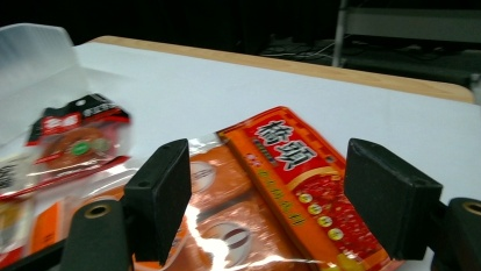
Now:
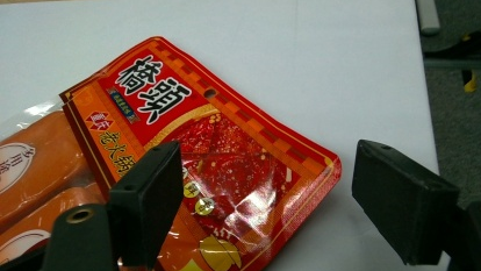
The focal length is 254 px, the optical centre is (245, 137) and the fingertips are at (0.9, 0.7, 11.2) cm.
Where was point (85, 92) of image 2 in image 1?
[236, 136]
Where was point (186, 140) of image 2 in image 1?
[316, 188]
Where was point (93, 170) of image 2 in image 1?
[260, 194]
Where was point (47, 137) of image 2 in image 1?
[220, 163]
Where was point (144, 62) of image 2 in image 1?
[277, 124]
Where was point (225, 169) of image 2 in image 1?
[347, 213]
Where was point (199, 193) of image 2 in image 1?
[330, 225]
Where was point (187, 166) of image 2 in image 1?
[318, 205]
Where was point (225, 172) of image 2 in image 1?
[348, 216]
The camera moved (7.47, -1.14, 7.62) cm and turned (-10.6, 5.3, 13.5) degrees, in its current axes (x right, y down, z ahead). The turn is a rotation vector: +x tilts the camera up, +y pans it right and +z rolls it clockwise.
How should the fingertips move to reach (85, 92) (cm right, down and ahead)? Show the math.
In image 1: (236, 136)
Lens distortion: small
Corrected for the turn = (236, 136) rotated by (10.6, -5.3, -13.5) degrees = (207, 94)
Parallax in x = 207 - 85 = 122 px
Pixels from centre = 207 - 245 = -38 px
Depth = (focal length * move right - pixels from centre * move ahead) / parallax = (254 * 7.47 - (-38) * 7.62) / 122 = (1897.38 - (-289.56)) / 122 = 2186.94 / 122 = 17.9 cm
Right of the camera ~ -11.4 cm
Down from the camera ~ -3.2 cm
From the fingertips = (right, down, depth) - fingertips = (-11.4, -3.2, 17.9) - (0.9, 0.7, 11.2) = (-12.3, -3.9, 6.7) cm
If I closed now, would that point be between the fingertips? no
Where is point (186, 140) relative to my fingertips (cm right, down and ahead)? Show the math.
In image 1: (316, 188)
Lens distortion: small
Corrected for the turn = (316, 188) rotated by (10.6, -5.3, -13.5) degrees = (295, 126)
Parallax in x = 295 - 186 = 109 px
Pixels from centre = 295 - 245 = 50 px
Depth = (focal length * move right - pixels from centre * move ahead) / parallax = (254 * 7.47 - 50 * 7.62) / 109 = (1897.38 - 381) / 109 = 1516.38 / 109 = 13.9 cm
Right of the camera = (x - centre x) * depth / focal length = (186 - 245) * 13.9 / 254 = -3.2 cm
Down from the camera = (y - centre y) * depth / focal length = (140 - 137) * 13.9 / 254 = 0.2 cm
From the fingertips = (right, down, depth) - fingertips = (-3.2, 0.2, 13.9) - (0.9, 0.7, 11.2) = (-4.1, -0.5, 2.7) cm
If I closed now, would that point be between the fingertips? no
